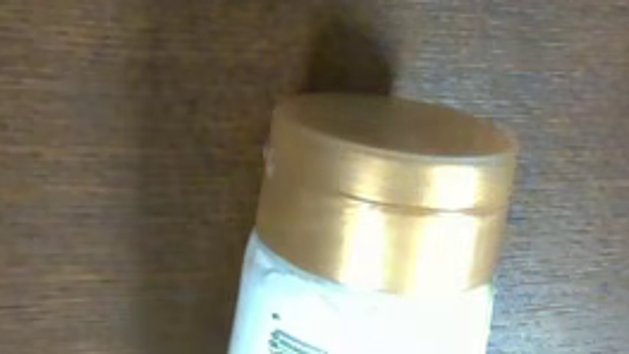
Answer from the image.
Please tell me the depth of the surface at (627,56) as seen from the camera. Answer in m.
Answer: That's 0.193 m.
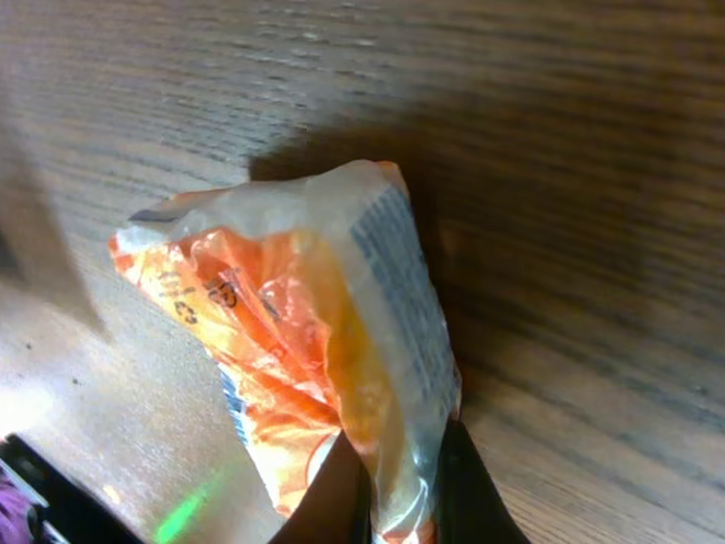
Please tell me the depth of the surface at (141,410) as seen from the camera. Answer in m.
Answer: That's 0.215 m.
